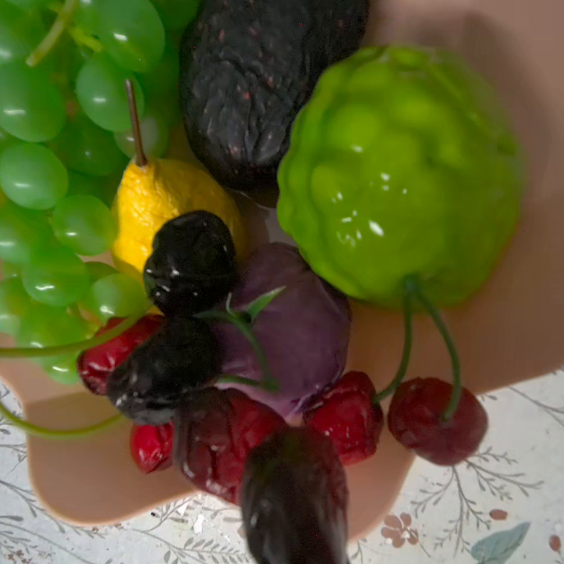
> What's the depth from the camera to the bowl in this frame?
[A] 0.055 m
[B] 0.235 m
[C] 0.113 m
C
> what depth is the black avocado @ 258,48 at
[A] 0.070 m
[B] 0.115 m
B
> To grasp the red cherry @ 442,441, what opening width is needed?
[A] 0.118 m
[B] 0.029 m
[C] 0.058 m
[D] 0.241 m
B
